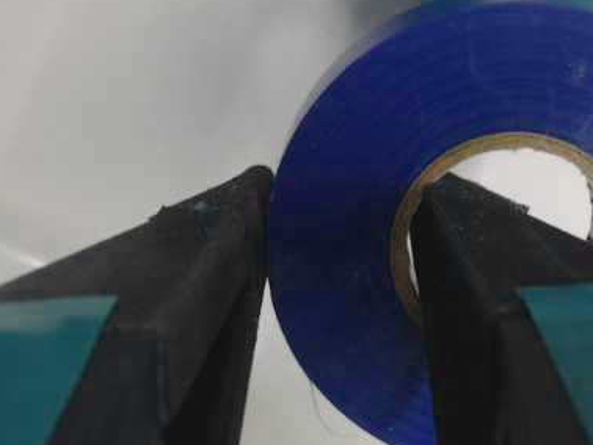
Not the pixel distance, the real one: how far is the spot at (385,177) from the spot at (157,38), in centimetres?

My estimate is 8.7 cm.

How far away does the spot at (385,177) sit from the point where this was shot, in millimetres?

I'd estimate 134 mm.

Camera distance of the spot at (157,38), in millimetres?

Approximately 204 mm.

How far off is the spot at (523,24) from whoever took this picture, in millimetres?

Looks like 126 mm.

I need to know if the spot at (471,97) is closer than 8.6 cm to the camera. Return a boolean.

False

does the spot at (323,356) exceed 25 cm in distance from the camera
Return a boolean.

False

